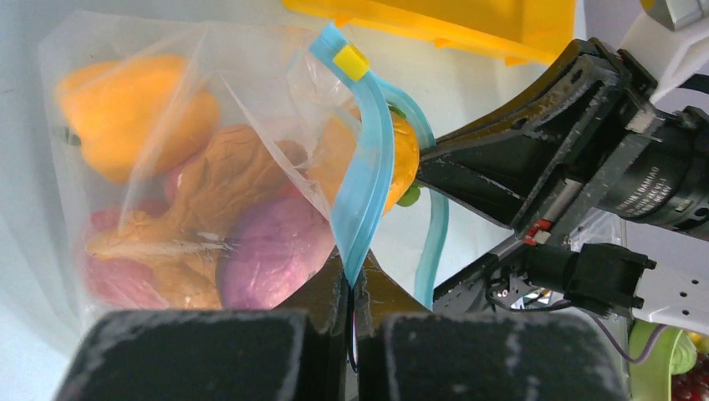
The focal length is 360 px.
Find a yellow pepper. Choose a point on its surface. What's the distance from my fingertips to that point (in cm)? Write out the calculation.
Where the fingertips would meet: at (353, 247), depth ≈ 14.9 cm
Yellow pepper: at (129, 117), depth ≈ 23.5 cm
Forward = object depth - fingertip depth = 23.5 - 14.9 = 8.6 cm
Right of the fingertips ≈ -14.9 cm
Down from the fingertips ≈ -7.4 cm
Distance = sqrt(forward^2 + right^2 + down^2) = sqrt(8.6^2 + (-14.9)^2 + (-7.4)^2) = 18.7 cm
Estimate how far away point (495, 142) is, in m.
0.202
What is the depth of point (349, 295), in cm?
9.6
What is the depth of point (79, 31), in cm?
24.0
